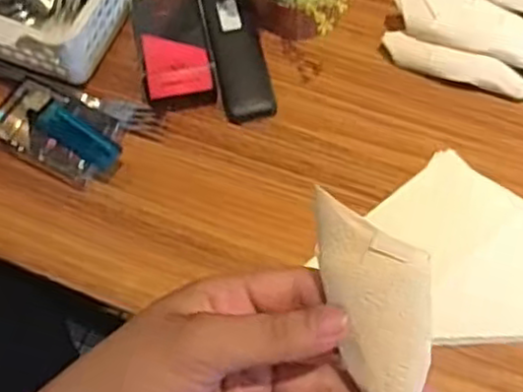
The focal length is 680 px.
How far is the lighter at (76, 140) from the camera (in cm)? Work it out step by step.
Edge pixels: (40, 108), (118, 163)
Actual size ≈ 7.1 cm
Size in pixels = √((118 - 40)² + (163 - 108)²) = 95 px
Depth = focal length · actual size / size in pixels = 680 · 7.1 / 95 = 50.8 cm
